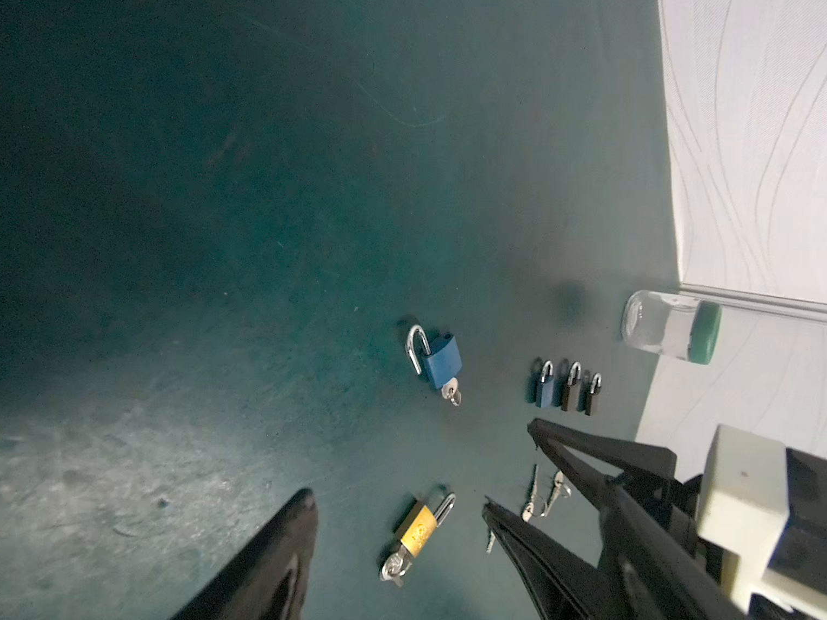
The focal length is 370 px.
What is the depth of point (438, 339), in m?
0.231
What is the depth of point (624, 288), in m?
0.530
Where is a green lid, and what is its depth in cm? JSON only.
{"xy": [707, 317], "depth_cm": 47.7}
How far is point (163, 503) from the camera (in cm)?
13.5
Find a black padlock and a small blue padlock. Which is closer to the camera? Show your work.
Black padlock: at (573, 382), depth: about 41.9 cm
Small blue padlock: at (443, 364), depth: about 22.7 cm
Comparison: 22.7 < 41.9
Closer to the camera: small blue padlock
